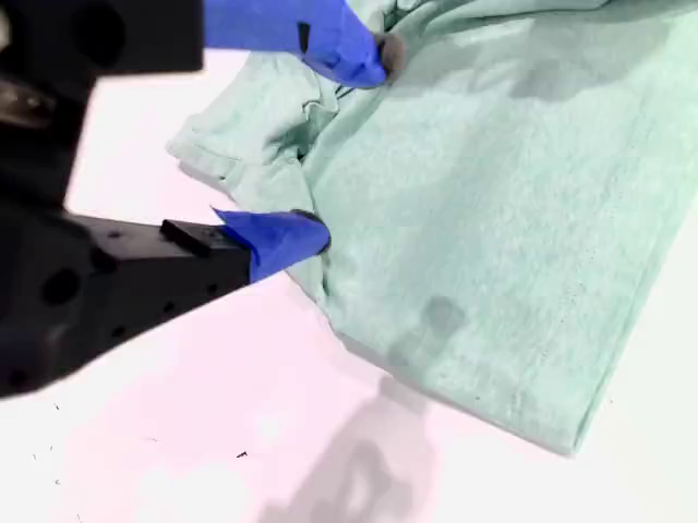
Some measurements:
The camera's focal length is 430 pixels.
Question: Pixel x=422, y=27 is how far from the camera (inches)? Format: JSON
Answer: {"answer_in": 4.9}

